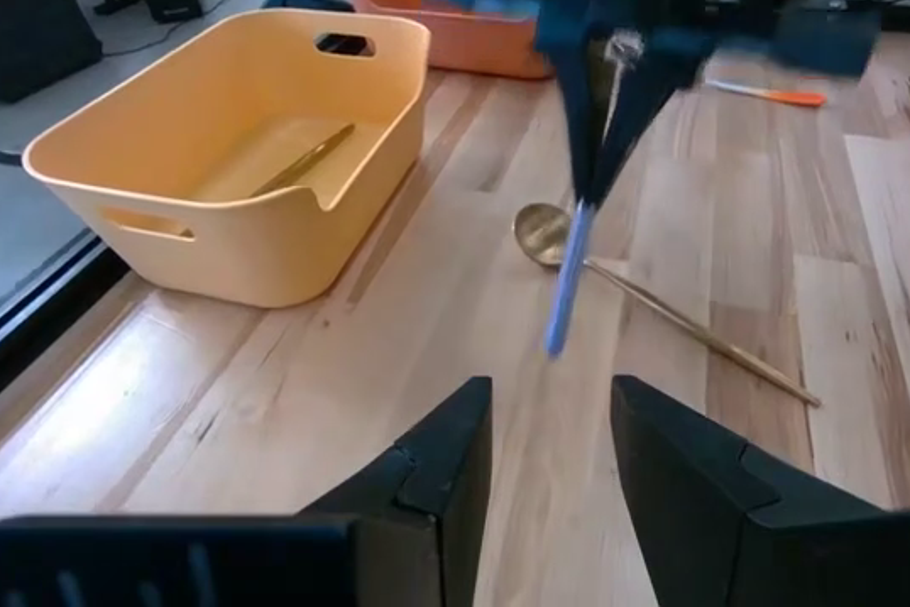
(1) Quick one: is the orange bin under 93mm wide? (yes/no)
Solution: No.
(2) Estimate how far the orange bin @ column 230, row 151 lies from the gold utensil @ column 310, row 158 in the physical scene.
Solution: The real-world distance between the gold utensil and the orange bin is approximately 56mm.
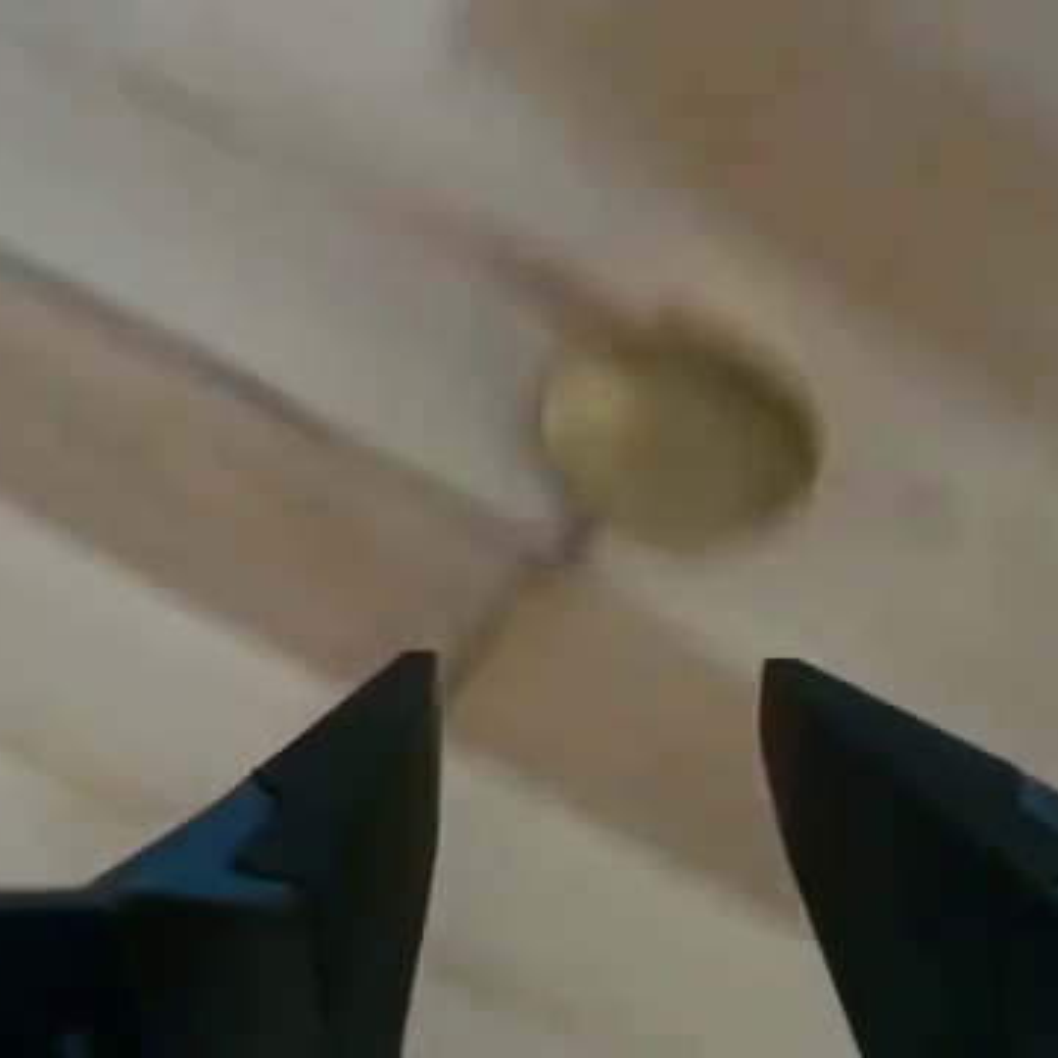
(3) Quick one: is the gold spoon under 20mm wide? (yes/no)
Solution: No.
